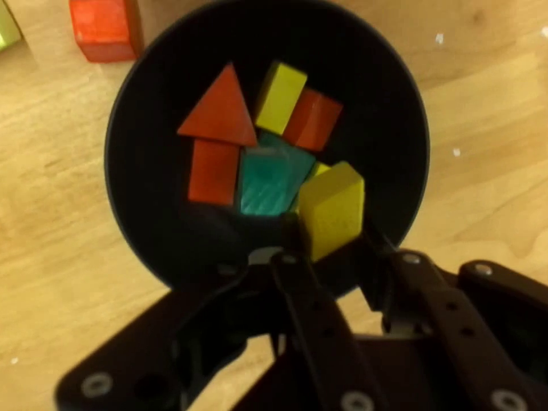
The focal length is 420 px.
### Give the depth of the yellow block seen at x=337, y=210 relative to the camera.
Approximately 138 millimeters

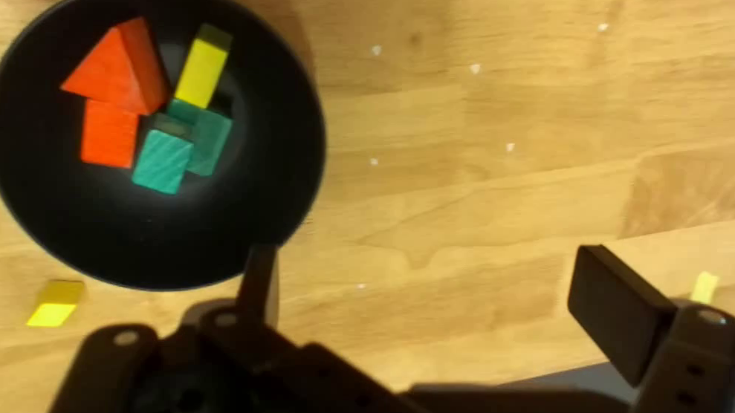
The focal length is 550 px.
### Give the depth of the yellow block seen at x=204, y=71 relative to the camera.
Approximately 296 millimeters

